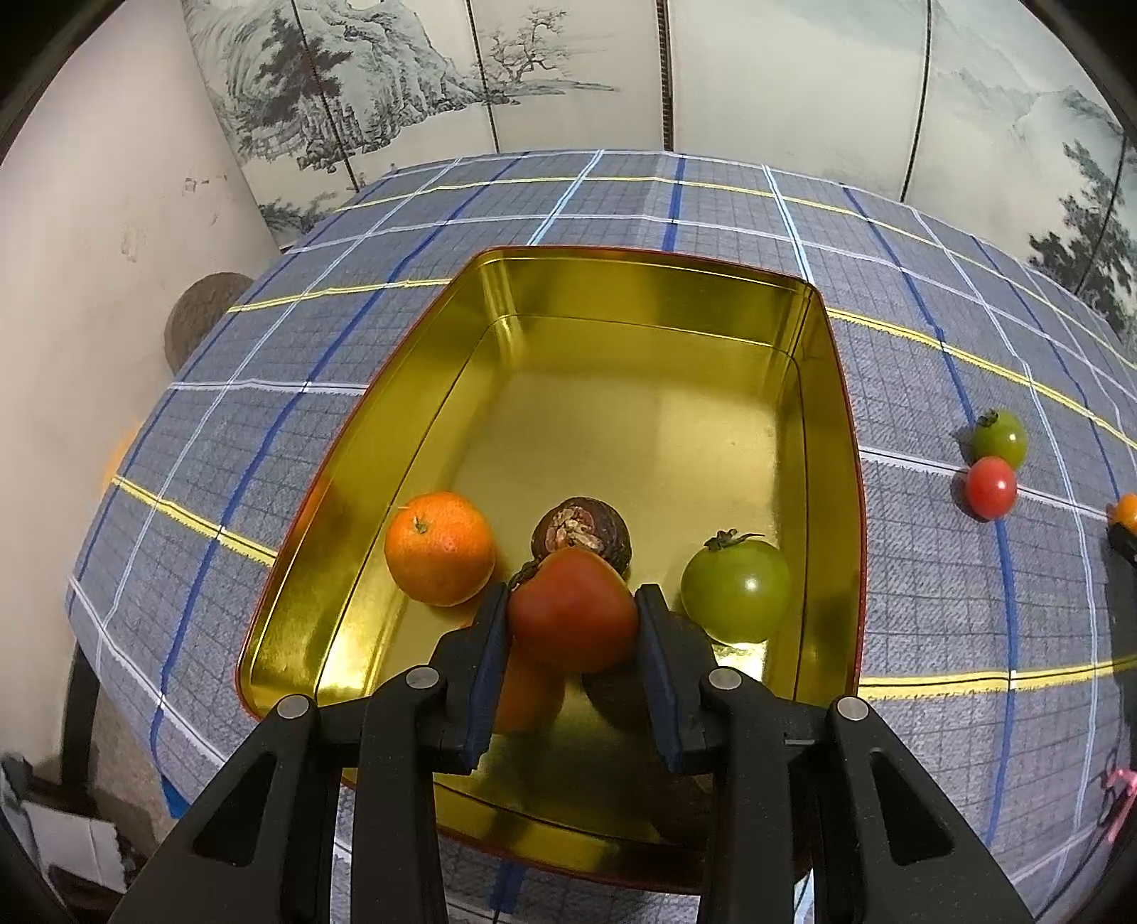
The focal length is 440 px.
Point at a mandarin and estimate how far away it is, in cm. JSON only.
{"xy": [439, 548], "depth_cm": 13.8}
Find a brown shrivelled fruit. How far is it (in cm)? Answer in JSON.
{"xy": [581, 528], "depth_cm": 14.5}
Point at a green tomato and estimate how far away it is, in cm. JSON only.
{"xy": [736, 588], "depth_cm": 11.8}
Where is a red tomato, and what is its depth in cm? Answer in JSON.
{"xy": [573, 610], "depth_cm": 10.2}
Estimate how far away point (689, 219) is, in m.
0.307
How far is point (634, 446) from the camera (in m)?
0.188
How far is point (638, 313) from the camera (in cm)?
22.1
